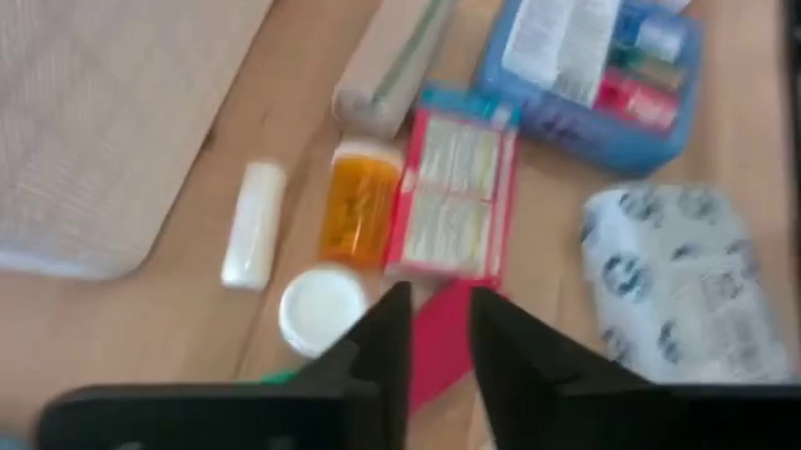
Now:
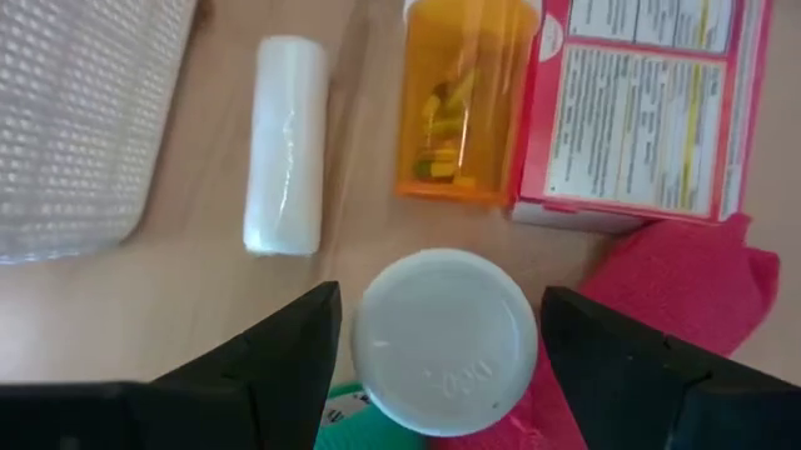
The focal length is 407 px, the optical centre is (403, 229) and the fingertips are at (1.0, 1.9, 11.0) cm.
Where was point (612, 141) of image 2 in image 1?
[436, 236]
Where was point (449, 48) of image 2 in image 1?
[354, 181]
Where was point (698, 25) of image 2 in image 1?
[479, 184]
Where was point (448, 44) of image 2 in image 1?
[354, 179]
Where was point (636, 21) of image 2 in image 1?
[450, 178]
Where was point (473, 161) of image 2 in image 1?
[363, 241]
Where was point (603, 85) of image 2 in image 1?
[433, 208]
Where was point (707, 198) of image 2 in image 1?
[483, 268]
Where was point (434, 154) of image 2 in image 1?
[342, 235]
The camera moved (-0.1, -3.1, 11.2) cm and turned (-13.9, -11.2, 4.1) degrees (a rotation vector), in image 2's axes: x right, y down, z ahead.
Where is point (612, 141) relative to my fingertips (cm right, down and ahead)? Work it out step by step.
In image 1: (436, 236)
Lens distortion: small
Without the rotation = (436, 236) rotated by (13.9, 11.2, -4.1) degrees = (518, 128)
Shift in x = 518 − 612 = -94 px
Pixels from centre = 518 − 403 = 115 px
Depth = (focal length × move right − pixels from centre × move ahead) / shift = (407 × (-0.1) − 115 × 11.2) / (-94) = (-40.7 − 1288) / (-94) = -1328.7 / (-94) = 14.1 cm
Right of the camera = (x − centre x) × depth / focal length = (612 − 403) × 14.1 / 407 = 7.2 cm
Down from the camera = (y − centre y) × depth / focal length = (141 − 229) × 14.1 / 407 = -3.0 cm
From the fingertips = (right, down, depth) − fingertips = (7.2, -3.0, 14.1) − (1.0, 1.9, 11.0) = (6.2, -4.9, 3.1) cm
Between the fingers? no
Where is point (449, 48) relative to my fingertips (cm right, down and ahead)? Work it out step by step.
In image 1: (354, 181)
Lens distortion: small, but there's too little parallax to triangulate reliably
Depth by eye ≈ 13.8 cm
Right of the camera = (x − centre x) × depth / focal length = (449 − 403) × 13.8 / 407 = 1.6 cm
Down from the camera = (y − centre y) × depth / focal length = (48 − 229) × 13.8 / 407 = -6.1 cm
From the fingertips = (right, down, depth) − fingertips = (1.6, -6.1, 13.8) − (1.0, 1.9, 11.0) = (0.6, -8.0, 2.8) cm
Between the fingers? no
